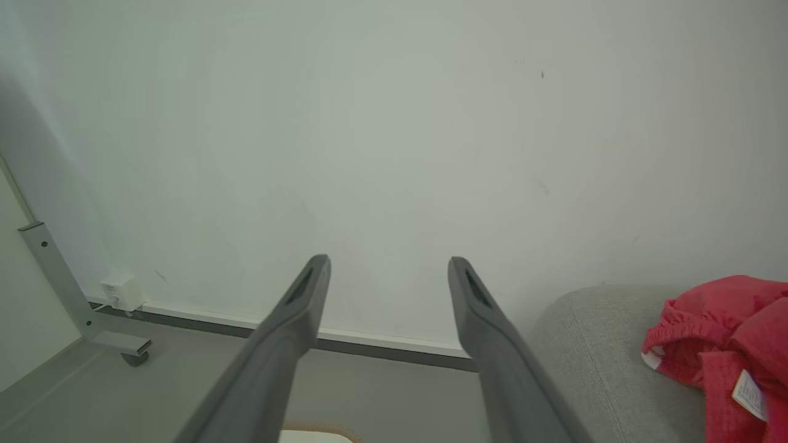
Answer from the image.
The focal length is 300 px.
**Would the clothing be on the right or left hand side of a person looking over the camera's shoulder?**
right

**After a quarter turn counterclockwise, is the clothing below or above the white wall socket?**
above

**Would rotating the camera to the right push the white wall socket further from the centre of view?**
yes

**Dragging both straight at the camera, does the white wall socket reach it after the clothing?**
yes

**With a depth crop keeping only points farther than some threshold, which of the white wall socket or the clothing could be kept while the other is removed?**
the white wall socket

